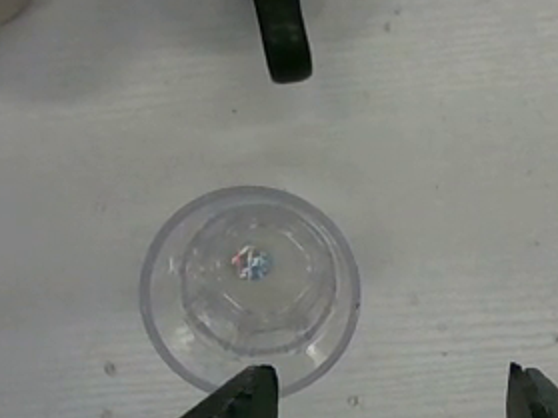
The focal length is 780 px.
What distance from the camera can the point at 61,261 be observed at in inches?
12.03

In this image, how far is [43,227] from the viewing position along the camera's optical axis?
1.002 ft

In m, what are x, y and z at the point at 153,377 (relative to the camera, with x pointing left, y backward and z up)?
(0.047, -0.306, -0.064)

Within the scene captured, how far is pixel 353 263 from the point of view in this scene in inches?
11.78

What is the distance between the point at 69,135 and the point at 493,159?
0.157m

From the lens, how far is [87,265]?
1.001 ft

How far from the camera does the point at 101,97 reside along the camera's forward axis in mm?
303

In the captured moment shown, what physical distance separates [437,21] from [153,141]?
11.4 cm

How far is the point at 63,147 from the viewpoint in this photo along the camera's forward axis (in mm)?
304

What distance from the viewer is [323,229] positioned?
298 mm

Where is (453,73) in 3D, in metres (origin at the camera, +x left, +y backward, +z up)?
(-0.066, -0.296, 0.052)

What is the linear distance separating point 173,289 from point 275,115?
2.95 inches

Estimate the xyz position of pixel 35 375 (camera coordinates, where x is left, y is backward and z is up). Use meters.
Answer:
(0.090, -0.308, -0.063)

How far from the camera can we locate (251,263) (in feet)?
0.977

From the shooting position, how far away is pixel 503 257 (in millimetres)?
298

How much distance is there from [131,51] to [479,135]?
0.131m
